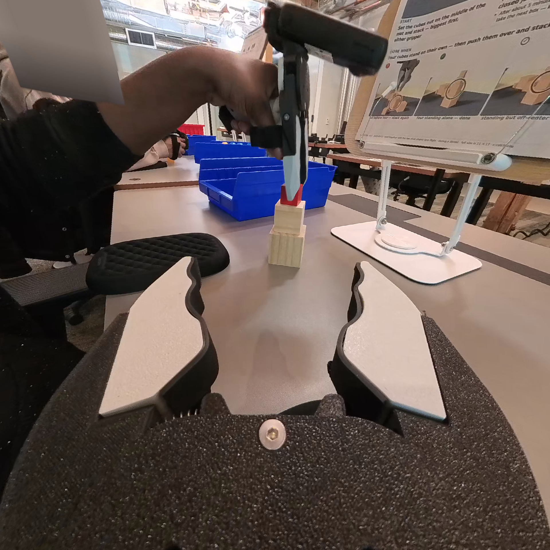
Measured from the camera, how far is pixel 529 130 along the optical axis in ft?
0.80

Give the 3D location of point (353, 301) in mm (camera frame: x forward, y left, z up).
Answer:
(96, -33, -11)

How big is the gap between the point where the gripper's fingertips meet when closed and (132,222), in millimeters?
459

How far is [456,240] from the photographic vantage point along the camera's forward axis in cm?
37.7

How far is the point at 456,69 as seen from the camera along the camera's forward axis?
29.7cm

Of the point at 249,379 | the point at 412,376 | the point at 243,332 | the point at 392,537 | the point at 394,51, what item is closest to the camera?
the point at 392,537

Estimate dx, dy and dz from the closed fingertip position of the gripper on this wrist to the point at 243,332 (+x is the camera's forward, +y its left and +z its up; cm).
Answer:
(9.6, 3.2, -6.9)

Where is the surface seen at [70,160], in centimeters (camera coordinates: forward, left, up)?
(27.2, 24.0, 13.5)

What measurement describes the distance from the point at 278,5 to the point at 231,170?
0.43 metres

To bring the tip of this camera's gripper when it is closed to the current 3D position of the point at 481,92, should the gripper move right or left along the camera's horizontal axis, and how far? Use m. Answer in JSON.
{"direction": "right", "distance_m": 0.248}

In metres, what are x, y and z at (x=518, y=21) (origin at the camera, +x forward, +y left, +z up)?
(0.251, -0.264, 0.275)

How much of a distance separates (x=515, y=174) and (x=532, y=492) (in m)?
0.34

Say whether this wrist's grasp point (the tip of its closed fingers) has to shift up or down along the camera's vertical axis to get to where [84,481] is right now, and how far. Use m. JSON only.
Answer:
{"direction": "down", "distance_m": 0.050}

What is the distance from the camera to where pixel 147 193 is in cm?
67.7

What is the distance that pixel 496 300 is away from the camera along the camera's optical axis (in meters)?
0.31

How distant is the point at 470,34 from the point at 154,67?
38.2cm

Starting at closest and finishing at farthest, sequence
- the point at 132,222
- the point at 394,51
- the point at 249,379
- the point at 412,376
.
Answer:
the point at 412,376
the point at 249,379
the point at 394,51
the point at 132,222

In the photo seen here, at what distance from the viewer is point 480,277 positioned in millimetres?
353

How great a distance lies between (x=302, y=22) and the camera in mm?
224

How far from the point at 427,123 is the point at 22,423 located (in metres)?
0.53

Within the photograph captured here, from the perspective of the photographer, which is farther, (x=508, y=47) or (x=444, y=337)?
(x=508, y=47)

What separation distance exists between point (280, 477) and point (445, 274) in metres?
0.40

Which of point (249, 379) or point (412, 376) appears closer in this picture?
point (412, 376)

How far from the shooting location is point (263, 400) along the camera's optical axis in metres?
0.18

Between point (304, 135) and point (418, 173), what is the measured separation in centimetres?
176.5

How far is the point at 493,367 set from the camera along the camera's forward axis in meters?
0.22
